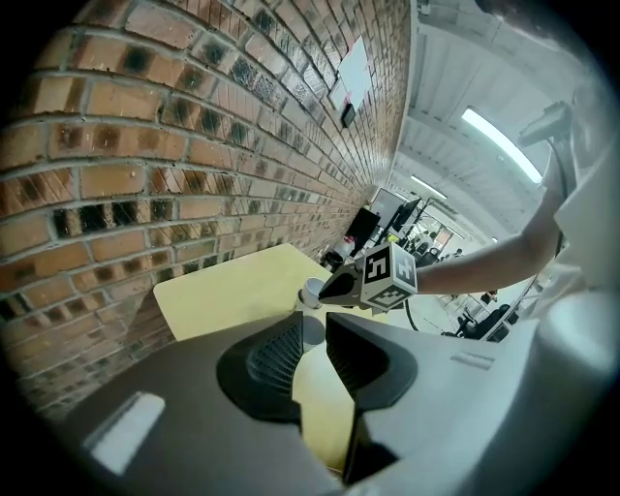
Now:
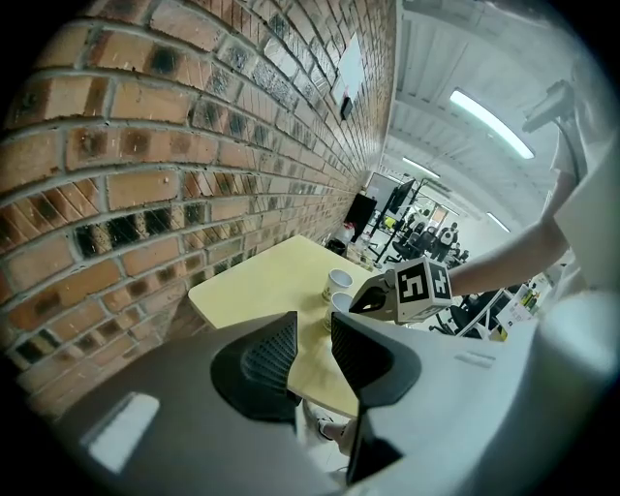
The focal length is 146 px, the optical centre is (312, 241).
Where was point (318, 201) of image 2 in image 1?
[313, 211]
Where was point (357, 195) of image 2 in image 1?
[361, 209]
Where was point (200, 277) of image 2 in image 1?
[167, 274]
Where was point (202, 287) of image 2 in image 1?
[168, 284]
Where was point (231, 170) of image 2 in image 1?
[202, 168]
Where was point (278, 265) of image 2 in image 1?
[254, 273]
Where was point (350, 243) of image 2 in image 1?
[348, 257]
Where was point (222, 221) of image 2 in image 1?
[192, 220]
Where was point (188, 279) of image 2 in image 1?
[154, 274]
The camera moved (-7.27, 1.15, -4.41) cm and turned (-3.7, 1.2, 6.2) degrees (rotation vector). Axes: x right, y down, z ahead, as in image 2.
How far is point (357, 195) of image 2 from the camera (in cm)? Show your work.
Same point in image 1: (361, 209)
Lens distortion: small
Without the rotation = (361, 209) rotated by (3.7, -1.2, -6.2) degrees = (354, 194)
Shift in x = 354 - 357 = -3 px, too small to triangulate
Estimated depth ≈ 260.8 cm
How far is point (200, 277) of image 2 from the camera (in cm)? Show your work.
Same point in image 1: (167, 274)
Lens distortion: too large to triangulate
Estimated depth ≈ 32.1 cm
